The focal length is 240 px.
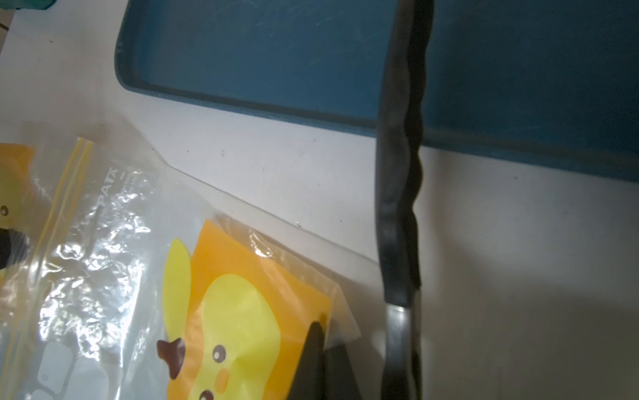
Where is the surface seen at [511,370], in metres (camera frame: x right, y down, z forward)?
(0.062, 0.051, 0.077)

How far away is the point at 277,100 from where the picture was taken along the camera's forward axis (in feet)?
0.39

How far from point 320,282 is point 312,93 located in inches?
3.13

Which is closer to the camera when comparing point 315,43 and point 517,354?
point 517,354

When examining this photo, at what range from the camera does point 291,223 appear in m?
0.11

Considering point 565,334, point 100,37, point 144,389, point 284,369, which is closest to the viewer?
point 565,334

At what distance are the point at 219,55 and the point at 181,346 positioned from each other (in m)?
0.15

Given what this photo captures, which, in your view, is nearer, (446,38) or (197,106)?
(446,38)

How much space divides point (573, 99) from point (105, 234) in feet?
0.79

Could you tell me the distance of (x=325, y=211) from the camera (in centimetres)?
10.6

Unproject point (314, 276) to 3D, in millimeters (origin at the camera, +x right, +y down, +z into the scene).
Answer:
(-2, 31, 105)

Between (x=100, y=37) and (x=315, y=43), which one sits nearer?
(x=315, y=43)

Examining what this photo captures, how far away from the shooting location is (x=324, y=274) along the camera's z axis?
4.10 inches

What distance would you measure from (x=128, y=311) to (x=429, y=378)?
164mm

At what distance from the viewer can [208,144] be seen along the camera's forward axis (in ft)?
0.45

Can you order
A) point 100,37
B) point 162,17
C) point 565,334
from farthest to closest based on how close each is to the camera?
point 100,37 > point 162,17 > point 565,334

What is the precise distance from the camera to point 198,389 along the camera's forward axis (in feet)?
0.40

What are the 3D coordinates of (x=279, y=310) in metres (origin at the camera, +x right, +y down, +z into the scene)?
(-0.018, 0.047, 0.110)

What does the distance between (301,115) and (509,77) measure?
0.08m

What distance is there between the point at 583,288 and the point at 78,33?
38.7cm

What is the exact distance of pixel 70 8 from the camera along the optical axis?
0.795 feet

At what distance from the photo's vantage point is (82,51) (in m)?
0.22

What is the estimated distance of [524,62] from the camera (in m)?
0.08
